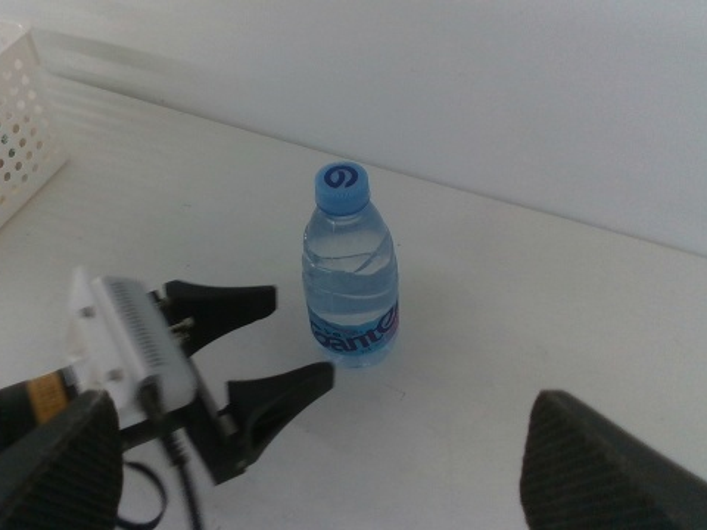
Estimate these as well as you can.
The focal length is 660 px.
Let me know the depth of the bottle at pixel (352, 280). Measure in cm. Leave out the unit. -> 40.5
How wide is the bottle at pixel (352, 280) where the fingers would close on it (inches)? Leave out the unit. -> 2.3
